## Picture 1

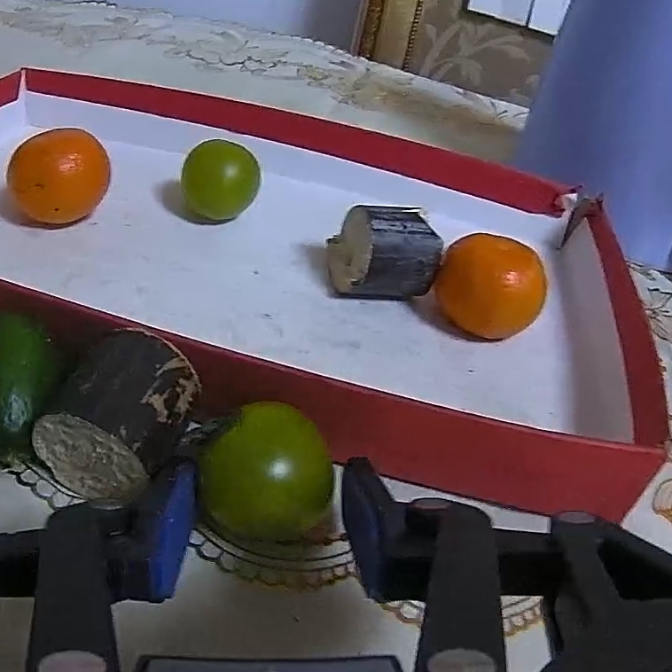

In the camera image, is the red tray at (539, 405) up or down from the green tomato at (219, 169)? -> down
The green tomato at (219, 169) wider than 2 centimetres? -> yes
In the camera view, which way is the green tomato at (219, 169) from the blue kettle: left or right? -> left
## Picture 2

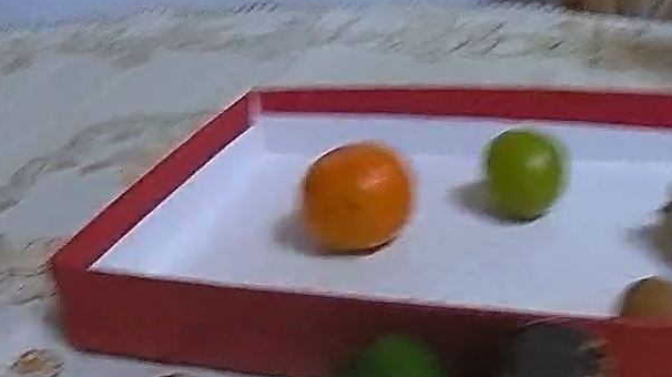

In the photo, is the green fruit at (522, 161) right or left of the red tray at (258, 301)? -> right
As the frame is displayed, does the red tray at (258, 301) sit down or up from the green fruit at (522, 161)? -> down
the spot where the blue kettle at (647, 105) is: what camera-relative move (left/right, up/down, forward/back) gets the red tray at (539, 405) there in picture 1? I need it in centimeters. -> right 10.8 centimetres; up 14.5 centimetres; forward 8.1 centimetres
